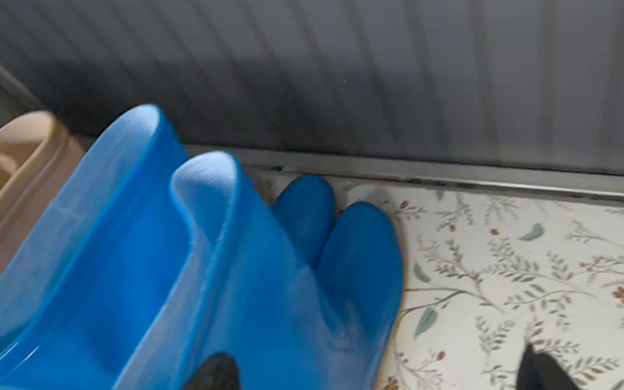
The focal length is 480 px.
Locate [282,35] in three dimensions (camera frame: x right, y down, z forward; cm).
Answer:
(-2.8, -15.3, 48.1)

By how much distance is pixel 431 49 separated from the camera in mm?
422

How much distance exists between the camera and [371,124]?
1.819ft

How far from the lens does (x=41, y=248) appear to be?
31.7 cm

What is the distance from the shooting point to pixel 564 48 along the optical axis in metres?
0.366

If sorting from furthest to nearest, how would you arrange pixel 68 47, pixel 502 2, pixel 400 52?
pixel 68 47, pixel 400 52, pixel 502 2

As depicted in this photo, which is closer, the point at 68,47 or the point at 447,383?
the point at 447,383

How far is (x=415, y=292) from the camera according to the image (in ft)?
1.615

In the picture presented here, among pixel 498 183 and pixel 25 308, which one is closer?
pixel 25 308

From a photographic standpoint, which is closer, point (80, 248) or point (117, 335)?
point (80, 248)

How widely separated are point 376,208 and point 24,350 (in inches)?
12.36

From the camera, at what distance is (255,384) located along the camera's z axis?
28.4cm

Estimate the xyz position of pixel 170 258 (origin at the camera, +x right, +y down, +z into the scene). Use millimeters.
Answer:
(-90, 36, 346)

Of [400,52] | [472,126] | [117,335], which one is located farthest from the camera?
[472,126]

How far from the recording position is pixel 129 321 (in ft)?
1.085

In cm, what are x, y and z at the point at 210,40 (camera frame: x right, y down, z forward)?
(-10.8, -16.0, 52.8)

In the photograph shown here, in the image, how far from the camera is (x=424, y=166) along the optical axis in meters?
0.562

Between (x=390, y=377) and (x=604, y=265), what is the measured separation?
0.727 ft

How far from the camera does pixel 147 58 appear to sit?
1.968 feet

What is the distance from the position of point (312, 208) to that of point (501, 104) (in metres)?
0.226

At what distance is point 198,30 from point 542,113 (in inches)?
14.52

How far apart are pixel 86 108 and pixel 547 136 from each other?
65.6 cm

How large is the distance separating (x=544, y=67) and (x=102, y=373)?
38.8 cm
